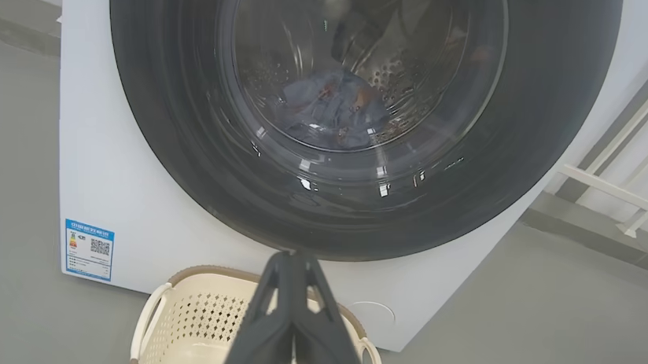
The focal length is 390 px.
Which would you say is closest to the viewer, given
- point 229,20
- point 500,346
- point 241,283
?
point 229,20

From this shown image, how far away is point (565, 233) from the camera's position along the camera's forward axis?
1429 millimetres

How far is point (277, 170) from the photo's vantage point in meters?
0.433

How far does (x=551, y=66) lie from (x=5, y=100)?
1037mm

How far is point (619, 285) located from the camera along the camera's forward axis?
1.252 meters

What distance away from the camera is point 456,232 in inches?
17.73

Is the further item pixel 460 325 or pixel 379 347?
pixel 460 325

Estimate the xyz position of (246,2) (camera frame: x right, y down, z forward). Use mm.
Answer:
(-76, -176, 374)

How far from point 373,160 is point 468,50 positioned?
15.4 cm

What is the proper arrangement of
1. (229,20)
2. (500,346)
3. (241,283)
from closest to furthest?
(229,20)
(241,283)
(500,346)

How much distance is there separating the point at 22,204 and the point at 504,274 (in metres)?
1.106

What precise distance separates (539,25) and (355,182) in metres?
0.235

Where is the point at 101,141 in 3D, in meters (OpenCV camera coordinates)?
(-0.256, -0.046, 0.426)

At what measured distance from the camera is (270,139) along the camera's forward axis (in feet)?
1.443

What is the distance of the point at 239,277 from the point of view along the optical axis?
0.510 m

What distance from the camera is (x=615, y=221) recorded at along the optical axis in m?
1.535

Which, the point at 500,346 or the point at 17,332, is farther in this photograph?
the point at 500,346

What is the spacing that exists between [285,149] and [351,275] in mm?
215

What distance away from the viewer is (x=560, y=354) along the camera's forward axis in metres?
0.842

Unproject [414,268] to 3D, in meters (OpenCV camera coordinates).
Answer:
(0.129, 0.123, 0.545)

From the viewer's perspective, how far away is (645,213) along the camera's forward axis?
1.471 metres

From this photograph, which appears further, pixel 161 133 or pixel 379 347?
pixel 379 347

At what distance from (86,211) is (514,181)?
515 millimetres
